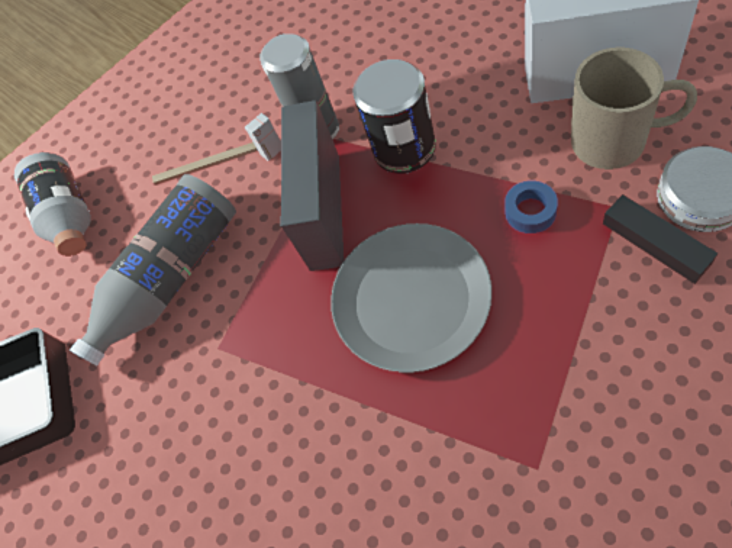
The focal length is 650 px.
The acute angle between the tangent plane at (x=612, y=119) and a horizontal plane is 90 degrees.
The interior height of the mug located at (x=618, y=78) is 0.093m.
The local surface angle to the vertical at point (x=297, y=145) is 90 degrees.
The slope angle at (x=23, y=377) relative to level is 0 degrees.
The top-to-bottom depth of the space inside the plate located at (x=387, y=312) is 0.014m.
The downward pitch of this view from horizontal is 61 degrees.
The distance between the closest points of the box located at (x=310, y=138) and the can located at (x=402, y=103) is 0.041m.
